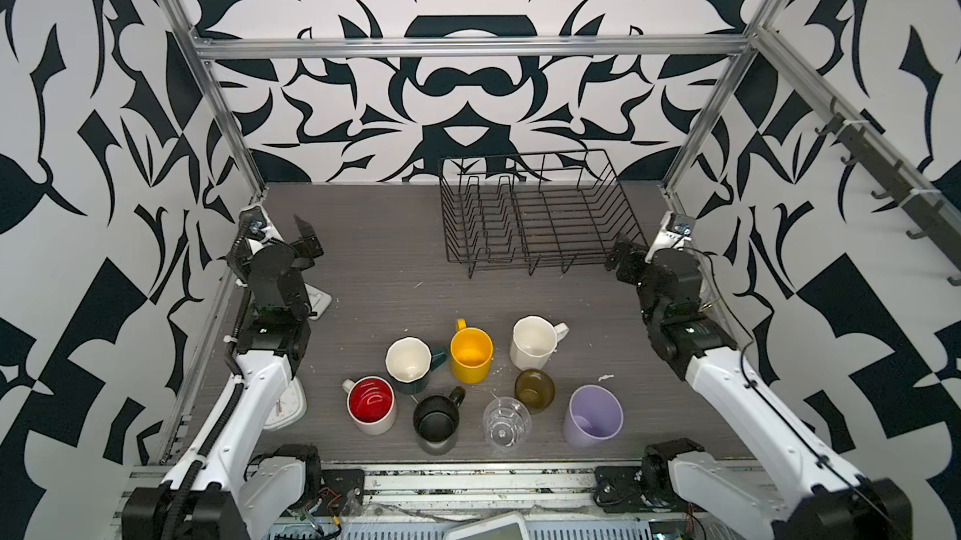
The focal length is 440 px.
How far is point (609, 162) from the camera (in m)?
1.129
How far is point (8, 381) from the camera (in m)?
0.557
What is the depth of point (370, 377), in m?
0.807
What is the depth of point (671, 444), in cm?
68.6
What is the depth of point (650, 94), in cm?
106.9
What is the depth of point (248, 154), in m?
1.186
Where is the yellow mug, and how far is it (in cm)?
(471, 351), 90.2 cm
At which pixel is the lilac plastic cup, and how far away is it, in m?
(590, 420), 0.829 m
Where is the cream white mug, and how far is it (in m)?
(534, 339), 0.888 m
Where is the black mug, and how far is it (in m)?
(436, 418), 0.827 m
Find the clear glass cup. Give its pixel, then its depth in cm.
(508, 421), 83.0 cm
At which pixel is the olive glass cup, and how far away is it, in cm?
(535, 389), 85.9 cm
